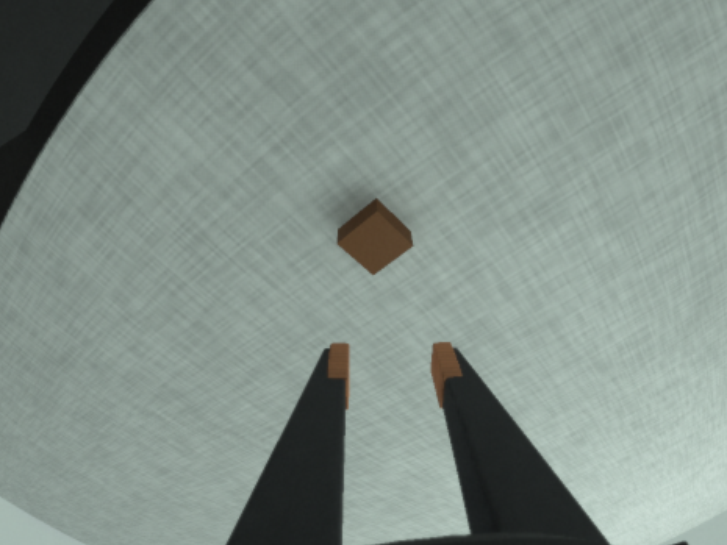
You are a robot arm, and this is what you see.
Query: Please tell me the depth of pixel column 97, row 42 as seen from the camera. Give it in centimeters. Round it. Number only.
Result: 91
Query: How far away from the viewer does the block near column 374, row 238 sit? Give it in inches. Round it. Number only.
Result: 9
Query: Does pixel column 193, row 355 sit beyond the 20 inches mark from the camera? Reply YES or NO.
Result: NO
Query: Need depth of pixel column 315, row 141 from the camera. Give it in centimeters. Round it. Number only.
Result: 22
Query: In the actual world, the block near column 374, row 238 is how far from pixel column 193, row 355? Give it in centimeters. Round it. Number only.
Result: 17
